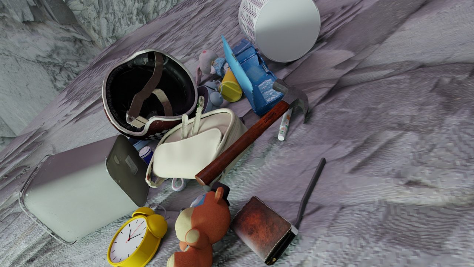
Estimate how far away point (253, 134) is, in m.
0.672
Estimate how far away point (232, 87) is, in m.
0.938
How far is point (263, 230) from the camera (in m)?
0.537
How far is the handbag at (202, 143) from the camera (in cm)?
75.6
